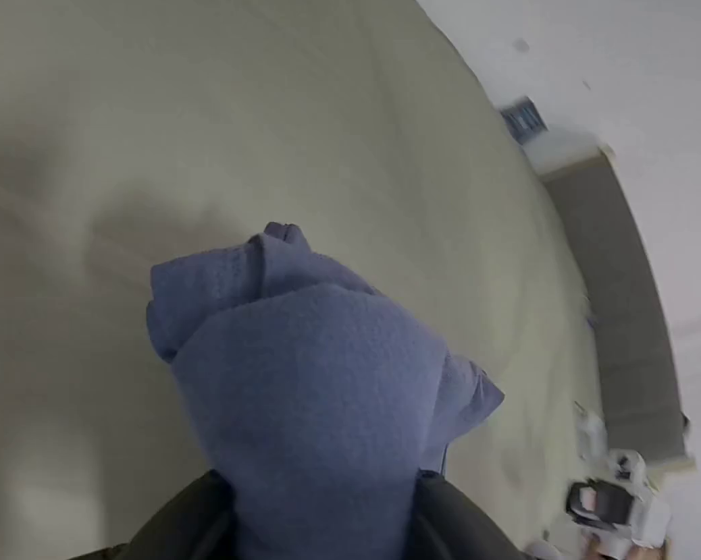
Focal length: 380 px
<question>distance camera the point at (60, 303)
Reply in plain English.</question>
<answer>Approximately 117 mm.</answer>
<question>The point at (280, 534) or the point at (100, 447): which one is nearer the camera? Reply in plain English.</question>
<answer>The nearer one is the point at (280, 534).</answer>
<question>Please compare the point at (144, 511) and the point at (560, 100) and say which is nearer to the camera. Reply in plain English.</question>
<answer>Going with the point at (144, 511).</answer>
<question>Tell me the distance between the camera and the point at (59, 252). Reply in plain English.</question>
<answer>Looks like 120 mm.</answer>
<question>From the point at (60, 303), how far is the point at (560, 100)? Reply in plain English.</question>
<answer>~1502 mm</answer>
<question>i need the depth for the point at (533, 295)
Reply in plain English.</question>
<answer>The point at (533, 295) sits about 656 mm away.</answer>
